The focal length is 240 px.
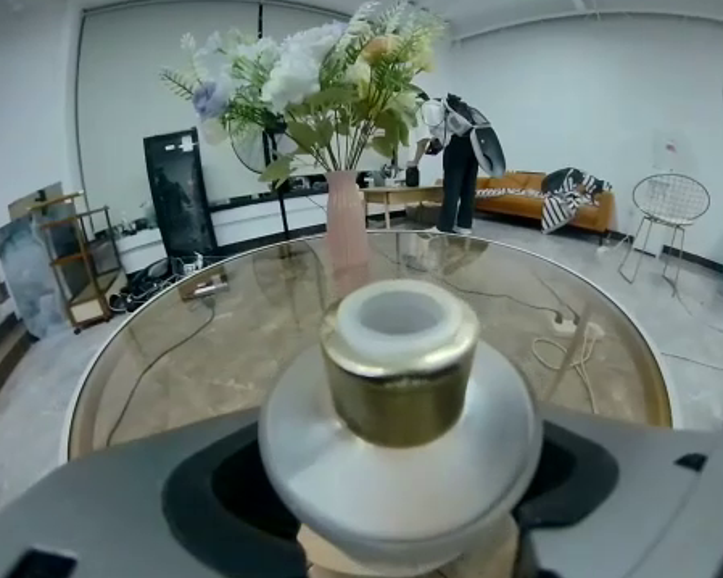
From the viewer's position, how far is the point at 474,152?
1.576 m

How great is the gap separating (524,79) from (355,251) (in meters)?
3.596

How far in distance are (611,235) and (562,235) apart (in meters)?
0.733

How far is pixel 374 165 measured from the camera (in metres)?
2.839

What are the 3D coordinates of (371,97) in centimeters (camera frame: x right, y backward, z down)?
(0.6, -22.5, -21.1)

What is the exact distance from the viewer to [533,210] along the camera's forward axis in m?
2.094

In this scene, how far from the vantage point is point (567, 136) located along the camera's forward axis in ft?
6.265

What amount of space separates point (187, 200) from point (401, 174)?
230.4cm

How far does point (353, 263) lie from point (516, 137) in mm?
3425

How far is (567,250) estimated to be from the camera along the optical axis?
1.596 m

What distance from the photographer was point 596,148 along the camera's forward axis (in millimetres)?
1702

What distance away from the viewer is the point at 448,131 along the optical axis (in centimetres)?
156.7

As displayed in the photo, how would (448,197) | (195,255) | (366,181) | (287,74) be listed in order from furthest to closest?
(366,181) > (448,197) > (195,255) > (287,74)

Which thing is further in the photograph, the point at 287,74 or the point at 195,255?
the point at 195,255

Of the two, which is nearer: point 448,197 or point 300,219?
point 448,197

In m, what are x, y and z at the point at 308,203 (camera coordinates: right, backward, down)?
(-0.551, -2.388, -0.866)

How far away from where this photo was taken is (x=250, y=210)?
2.168 m
